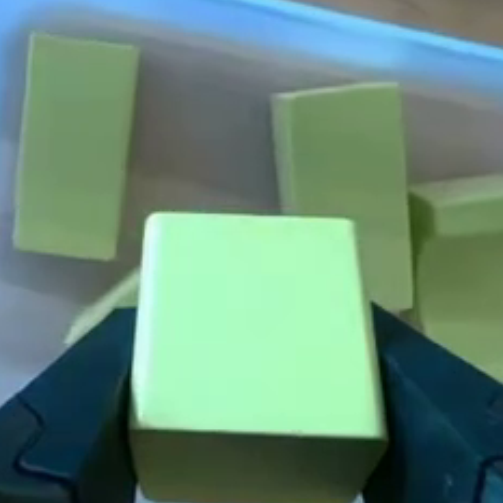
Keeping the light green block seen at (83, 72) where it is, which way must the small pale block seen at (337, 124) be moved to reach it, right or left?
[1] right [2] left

2

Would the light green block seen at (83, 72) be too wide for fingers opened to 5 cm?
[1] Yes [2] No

2

